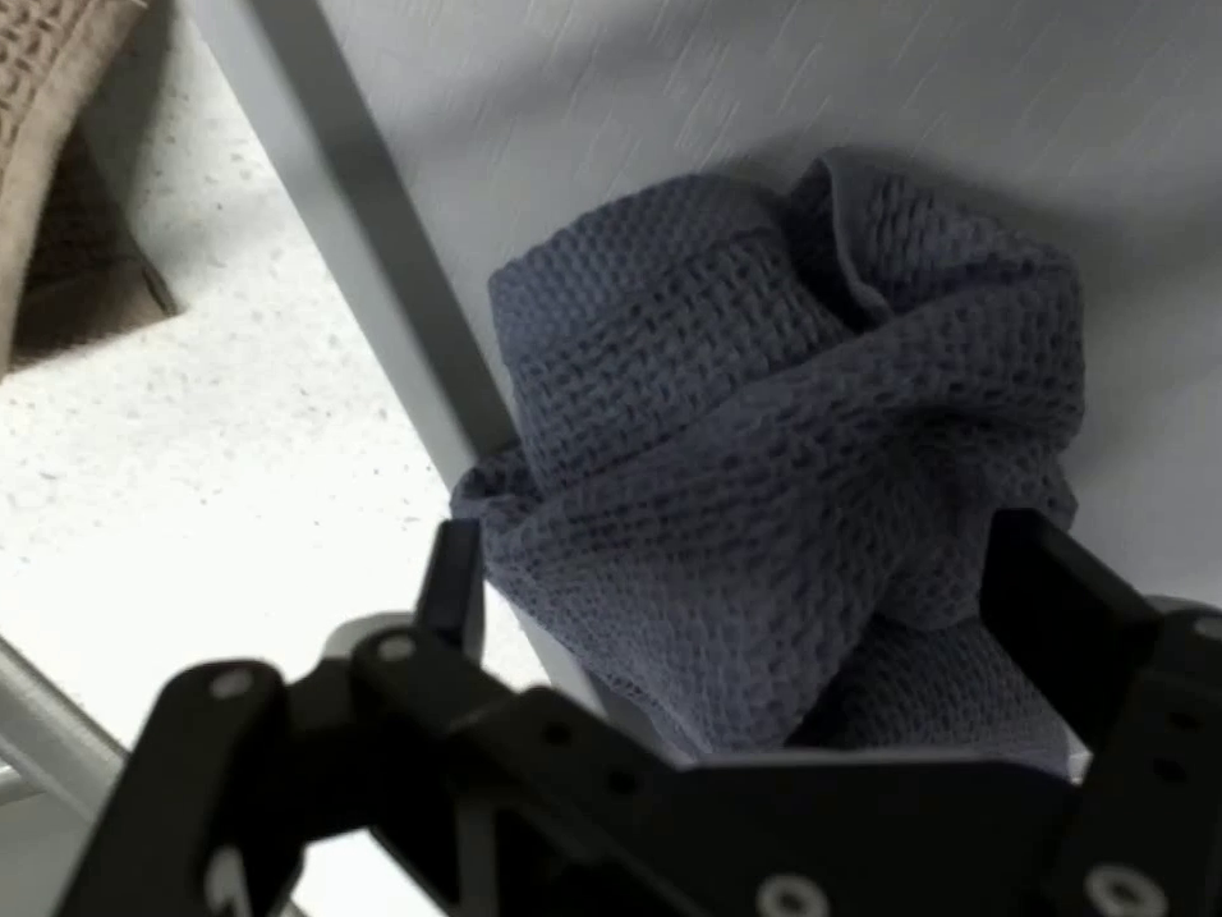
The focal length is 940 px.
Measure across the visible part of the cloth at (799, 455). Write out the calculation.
Actual span ≈ 10.8 cm
Endpoints: (520, 441), (1063, 470)
Apparent span = sqrt((1063 - 520)^2 + (470 - 441)^2) = 544 px
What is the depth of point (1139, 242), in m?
0.212
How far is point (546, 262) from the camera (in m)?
0.180
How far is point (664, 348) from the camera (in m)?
0.173
